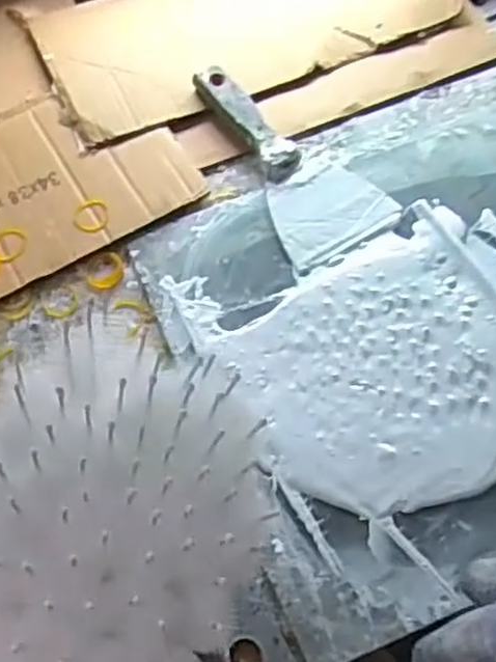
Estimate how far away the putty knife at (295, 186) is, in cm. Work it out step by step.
Opposite edges: (214, 66), (323, 265)
True size parallel to the image plane ≈ 18.4 cm
Size in the image = sqrt((323 - 214)^2 + (265 - 66)^2) = 227 px
Focal length ≈ 740 px
Distance from the camera = focal length * true size / size in the image = 740 * 18.4 / 227 = 60.0 cm
